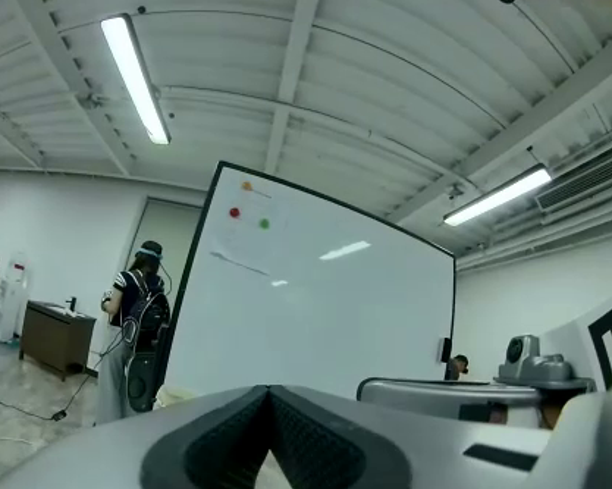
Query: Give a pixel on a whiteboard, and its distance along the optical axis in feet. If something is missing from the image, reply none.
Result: x=310, y=331, 2 feet
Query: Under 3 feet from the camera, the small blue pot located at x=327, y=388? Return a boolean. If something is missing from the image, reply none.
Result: none
